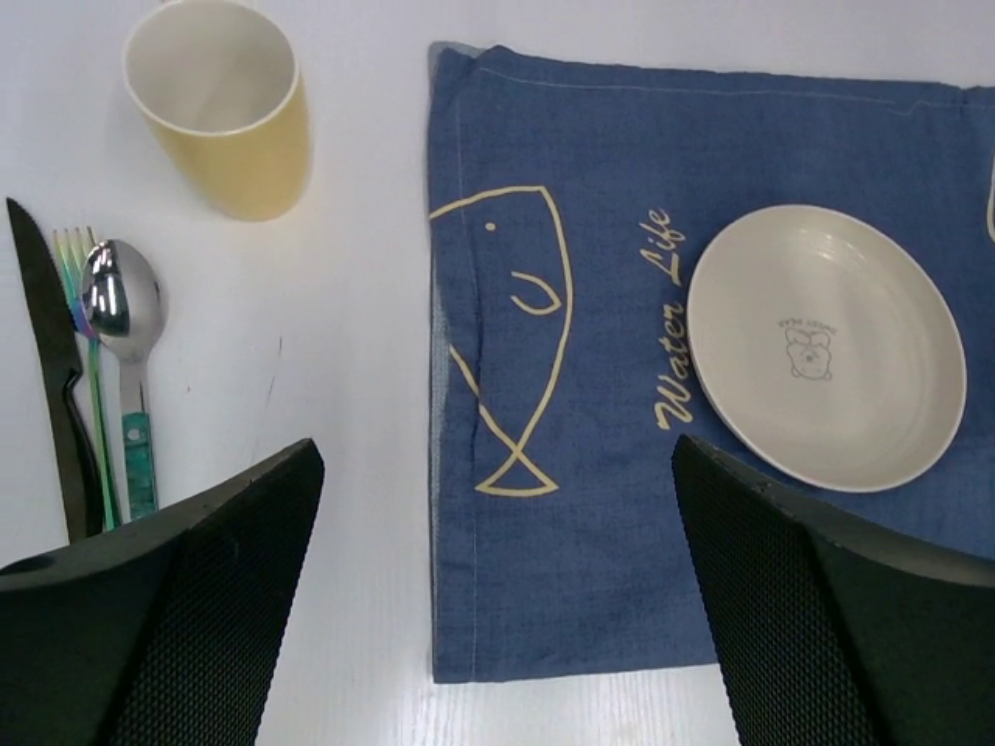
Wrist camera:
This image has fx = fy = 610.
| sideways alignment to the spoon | left: 20 centimetres |
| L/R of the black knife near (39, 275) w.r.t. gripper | left |
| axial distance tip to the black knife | 18 centimetres |
